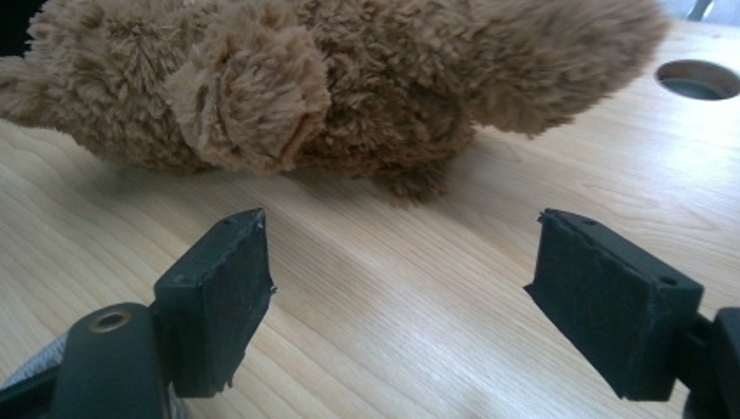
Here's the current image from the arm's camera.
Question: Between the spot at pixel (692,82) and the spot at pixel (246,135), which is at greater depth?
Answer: The spot at pixel (692,82), I'd say.

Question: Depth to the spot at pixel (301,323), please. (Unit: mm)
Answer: 181 millimeters from the camera.

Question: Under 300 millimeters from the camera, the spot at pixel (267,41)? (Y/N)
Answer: Y

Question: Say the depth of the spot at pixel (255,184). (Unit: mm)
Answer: 247 millimeters from the camera.

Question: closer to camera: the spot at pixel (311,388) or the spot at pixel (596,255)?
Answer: The spot at pixel (596,255).

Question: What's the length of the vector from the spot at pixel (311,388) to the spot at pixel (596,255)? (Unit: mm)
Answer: I get 129 millimeters.

